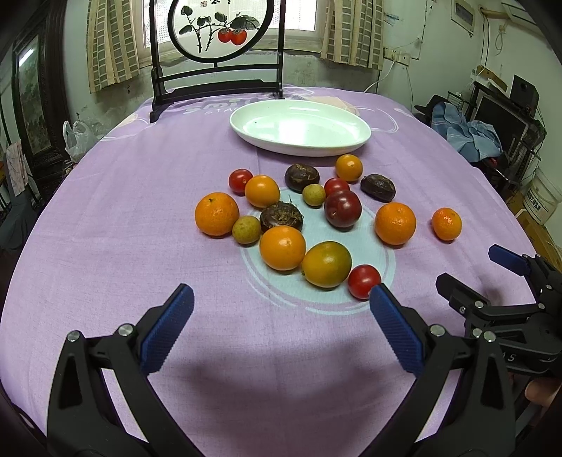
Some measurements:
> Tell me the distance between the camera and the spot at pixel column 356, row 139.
358 millimeters or so.
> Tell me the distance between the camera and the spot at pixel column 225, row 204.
197 millimeters or so.
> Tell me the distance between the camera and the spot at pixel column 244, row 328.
147 millimeters or so.
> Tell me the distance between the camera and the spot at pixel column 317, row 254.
162 millimeters or so.
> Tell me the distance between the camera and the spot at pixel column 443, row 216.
206 millimeters or so.
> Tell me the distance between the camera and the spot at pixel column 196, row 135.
357 millimeters or so.
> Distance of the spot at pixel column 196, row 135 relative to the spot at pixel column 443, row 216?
Roughly 413 millimeters in a straight line.
